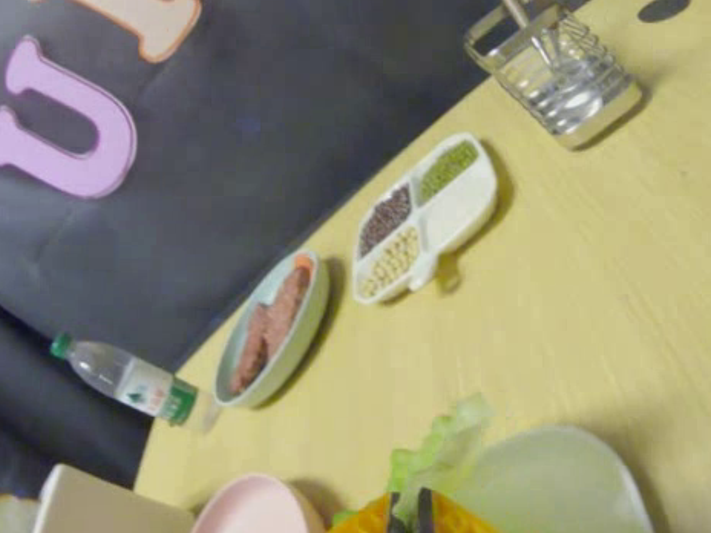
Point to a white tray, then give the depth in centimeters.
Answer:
(576,510), 16.9 centimeters

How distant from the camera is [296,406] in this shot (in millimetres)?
454

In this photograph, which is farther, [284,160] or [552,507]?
[284,160]

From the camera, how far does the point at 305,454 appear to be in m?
0.386

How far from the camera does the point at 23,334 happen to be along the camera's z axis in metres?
0.945

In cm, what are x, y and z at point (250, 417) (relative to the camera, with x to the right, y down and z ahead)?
(-11.9, 18.7, 52.3)

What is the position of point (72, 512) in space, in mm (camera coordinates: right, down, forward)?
(-272, 248, 357)

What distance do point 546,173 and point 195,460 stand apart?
56.0 cm

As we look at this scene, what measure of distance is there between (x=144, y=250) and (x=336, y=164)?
1.346 feet

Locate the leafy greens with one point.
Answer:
(439, 443)

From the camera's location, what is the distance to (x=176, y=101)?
2.332ft

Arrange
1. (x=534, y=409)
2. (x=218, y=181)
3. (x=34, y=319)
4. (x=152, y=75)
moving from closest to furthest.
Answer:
(x=534, y=409), (x=152, y=75), (x=218, y=181), (x=34, y=319)

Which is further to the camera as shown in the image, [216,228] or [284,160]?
[216,228]

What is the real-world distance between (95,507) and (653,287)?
19.54 inches

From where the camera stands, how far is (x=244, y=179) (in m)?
0.796

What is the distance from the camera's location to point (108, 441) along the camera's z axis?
0.957 metres

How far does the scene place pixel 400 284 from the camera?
15.37 inches

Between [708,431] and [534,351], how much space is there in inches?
4.67

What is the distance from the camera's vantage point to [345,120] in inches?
28.31
